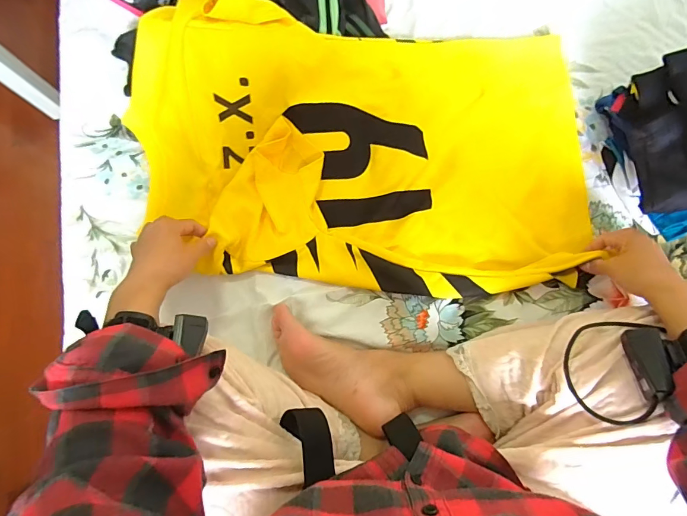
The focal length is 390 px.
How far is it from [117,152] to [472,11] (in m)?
0.620

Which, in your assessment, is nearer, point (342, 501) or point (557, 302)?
point (342, 501)

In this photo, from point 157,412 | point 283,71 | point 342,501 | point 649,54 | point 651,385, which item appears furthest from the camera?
point 649,54

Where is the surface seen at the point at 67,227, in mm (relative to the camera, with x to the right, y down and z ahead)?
(-382, -43, 570)

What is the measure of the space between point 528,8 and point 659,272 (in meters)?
0.495

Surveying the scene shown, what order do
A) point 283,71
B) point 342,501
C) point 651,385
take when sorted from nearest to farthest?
point 342,501 < point 651,385 < point 283,71

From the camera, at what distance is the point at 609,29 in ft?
2.086

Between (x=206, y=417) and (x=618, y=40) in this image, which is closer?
(x=206, y=417)

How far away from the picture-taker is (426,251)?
556 mm

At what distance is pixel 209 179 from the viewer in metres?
0.558

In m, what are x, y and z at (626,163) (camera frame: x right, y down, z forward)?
(0.428, -0.142, 0.569)

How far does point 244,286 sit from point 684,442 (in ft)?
1.671

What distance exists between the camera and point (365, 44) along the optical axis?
1.925 ft

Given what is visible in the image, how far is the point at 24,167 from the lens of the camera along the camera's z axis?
120.0cm

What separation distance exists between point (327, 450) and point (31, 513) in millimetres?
235

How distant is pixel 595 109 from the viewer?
0.608 metres

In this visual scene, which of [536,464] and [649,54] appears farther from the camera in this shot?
[649,54]

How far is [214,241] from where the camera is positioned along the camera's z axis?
1.743 ft

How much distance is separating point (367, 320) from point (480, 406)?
0.181 m

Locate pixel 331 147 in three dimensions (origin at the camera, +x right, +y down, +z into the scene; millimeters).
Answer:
(-16, -158, 561)

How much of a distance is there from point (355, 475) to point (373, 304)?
23.0 cm

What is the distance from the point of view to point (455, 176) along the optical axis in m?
0.581

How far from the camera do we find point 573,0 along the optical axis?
62.8cm
